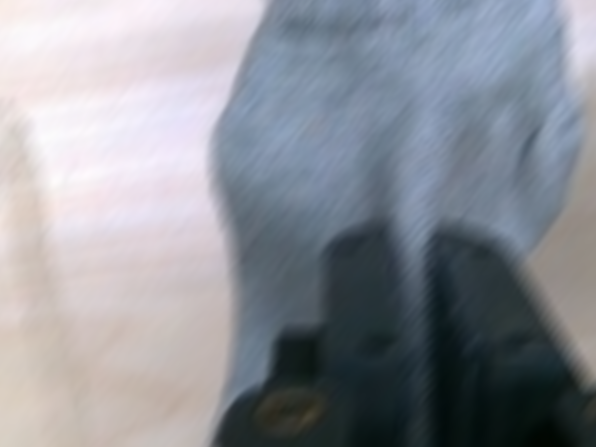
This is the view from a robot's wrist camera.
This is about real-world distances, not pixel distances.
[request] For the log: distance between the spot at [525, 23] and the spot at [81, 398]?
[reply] about 131 mm
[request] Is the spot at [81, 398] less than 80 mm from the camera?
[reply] no
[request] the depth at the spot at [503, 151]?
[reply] about 144 mm
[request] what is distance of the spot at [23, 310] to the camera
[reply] about 197 mm
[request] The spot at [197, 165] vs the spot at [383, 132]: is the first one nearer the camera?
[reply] no
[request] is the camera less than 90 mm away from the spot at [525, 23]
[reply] no
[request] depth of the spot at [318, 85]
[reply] about 140 mm
